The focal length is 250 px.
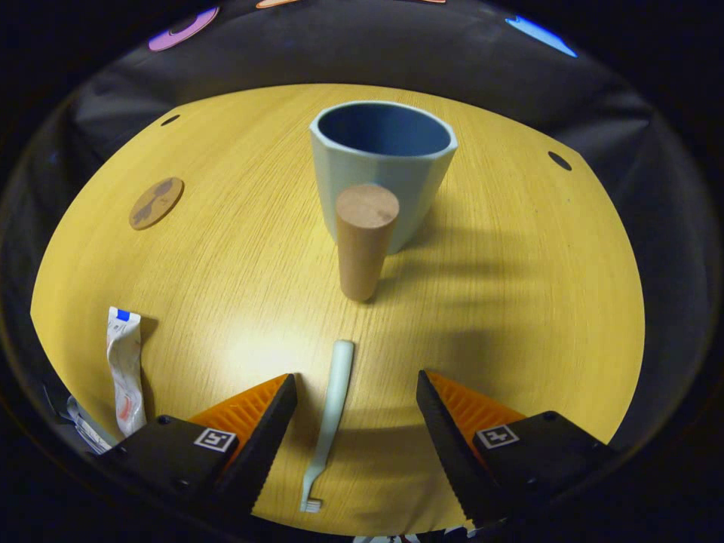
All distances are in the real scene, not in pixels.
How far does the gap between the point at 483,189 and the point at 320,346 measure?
23.4 cm

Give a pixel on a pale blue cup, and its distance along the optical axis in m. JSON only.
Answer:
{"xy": [383, 169], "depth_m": 0.097}

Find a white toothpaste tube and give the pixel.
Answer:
(123,369)

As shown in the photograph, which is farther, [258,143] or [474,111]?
[474,111]

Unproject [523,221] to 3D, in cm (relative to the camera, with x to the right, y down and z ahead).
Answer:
(17.0, -6.1, 21.0)

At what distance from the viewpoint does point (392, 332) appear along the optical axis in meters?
0.16

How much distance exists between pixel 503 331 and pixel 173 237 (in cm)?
31.0

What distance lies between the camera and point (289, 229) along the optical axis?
7.44 inches

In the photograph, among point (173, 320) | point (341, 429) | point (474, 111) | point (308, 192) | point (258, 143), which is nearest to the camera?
point (341, 429)

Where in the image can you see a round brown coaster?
(155, 204)

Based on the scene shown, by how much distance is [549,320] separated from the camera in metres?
0.17

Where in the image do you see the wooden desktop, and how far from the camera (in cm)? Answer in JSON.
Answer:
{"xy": [516, 302], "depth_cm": 17.1}

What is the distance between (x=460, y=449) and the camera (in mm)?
61

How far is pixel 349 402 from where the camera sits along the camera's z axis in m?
0.14

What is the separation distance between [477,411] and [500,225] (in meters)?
0.19

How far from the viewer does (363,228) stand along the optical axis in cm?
7.5

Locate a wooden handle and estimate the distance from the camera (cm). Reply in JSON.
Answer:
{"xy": [362, 240], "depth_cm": 8.2}

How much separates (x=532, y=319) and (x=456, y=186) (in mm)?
162

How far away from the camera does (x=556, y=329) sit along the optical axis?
0.16m

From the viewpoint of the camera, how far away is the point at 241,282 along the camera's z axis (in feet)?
0.55

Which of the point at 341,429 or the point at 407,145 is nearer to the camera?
the point at 341,429

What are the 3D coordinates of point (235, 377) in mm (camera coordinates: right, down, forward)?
(-88, 84, 137)

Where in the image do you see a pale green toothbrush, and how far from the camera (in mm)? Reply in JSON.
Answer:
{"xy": [329, 412], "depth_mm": 126}
